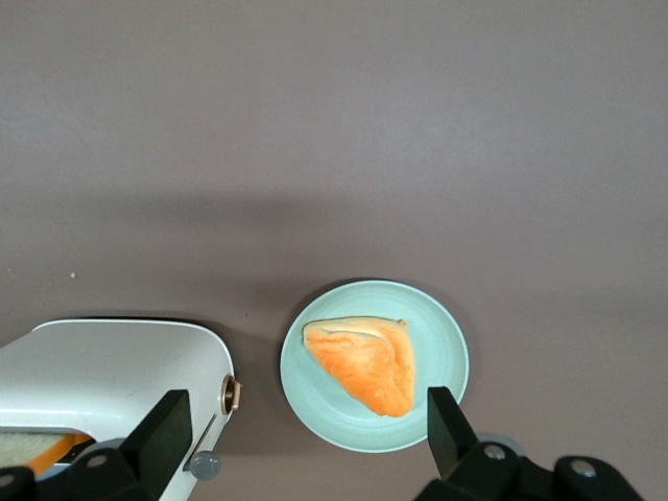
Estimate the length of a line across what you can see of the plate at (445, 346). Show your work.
True span ≈ 19.8 cm
Opposite edges: (310, 430), (434, 299)
Span in the image = √((434 - 310)² + (430 - 299)²) = 180 px
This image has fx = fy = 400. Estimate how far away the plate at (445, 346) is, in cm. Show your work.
Distance = focal length × true span / span in the image = 400 × 19.8 / 180 = 44.0 cm
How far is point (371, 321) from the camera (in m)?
0.42
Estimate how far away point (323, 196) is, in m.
0.42
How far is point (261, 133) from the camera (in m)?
0.41
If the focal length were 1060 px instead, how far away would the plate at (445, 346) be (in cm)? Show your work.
Distance = focal length × true span / span in the image = 1060 × 19.8 / 180 = 116.6 cm
